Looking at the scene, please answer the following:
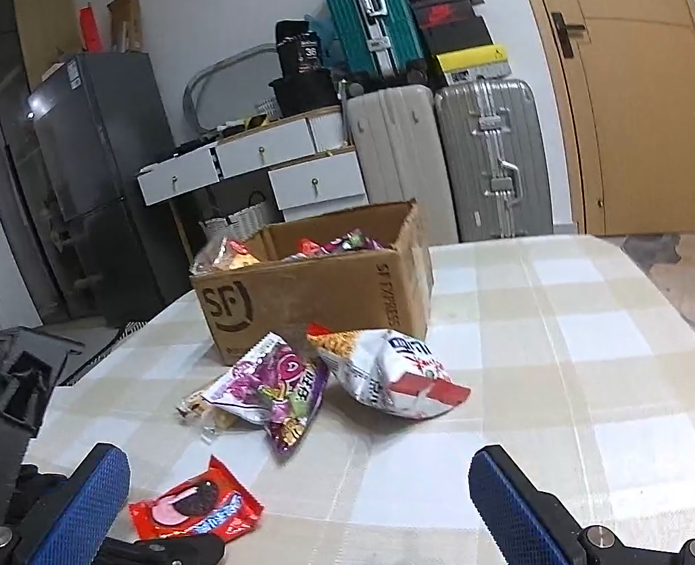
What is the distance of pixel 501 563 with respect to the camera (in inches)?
6.67

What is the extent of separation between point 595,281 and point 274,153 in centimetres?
148.7

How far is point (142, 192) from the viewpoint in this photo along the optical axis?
79.95 inches

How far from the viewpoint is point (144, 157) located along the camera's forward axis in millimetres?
2078

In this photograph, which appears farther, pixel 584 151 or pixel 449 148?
pixel 584 151

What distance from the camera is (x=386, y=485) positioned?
0.243 m

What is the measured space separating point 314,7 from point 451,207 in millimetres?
1297

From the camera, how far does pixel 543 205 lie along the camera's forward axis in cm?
147.9

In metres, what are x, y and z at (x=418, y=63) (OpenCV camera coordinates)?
(0.293, -0.859, 1.449)

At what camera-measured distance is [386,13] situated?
1.382m

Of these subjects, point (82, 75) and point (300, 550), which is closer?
point (300, 550)

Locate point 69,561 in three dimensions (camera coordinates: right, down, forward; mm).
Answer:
(-55, 55, 55)

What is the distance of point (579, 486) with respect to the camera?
0.201 metres

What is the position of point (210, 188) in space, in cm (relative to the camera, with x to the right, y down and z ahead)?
(-69.5, -49.9, 204.1)

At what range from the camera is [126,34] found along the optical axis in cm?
199.0

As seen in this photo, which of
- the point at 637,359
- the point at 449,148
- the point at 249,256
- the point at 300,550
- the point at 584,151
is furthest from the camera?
the point at 584,151

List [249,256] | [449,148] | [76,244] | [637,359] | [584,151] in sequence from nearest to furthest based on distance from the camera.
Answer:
[637,359]
[249,256]
[449,148]
[584,151]
[76,244]

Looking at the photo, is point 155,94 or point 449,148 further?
point 155,94

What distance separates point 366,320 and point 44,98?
2.537 metres

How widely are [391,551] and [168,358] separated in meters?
0.404

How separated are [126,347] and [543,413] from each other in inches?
22.47

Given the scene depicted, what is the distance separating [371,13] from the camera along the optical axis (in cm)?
138.6

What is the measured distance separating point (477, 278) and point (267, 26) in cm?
207.0
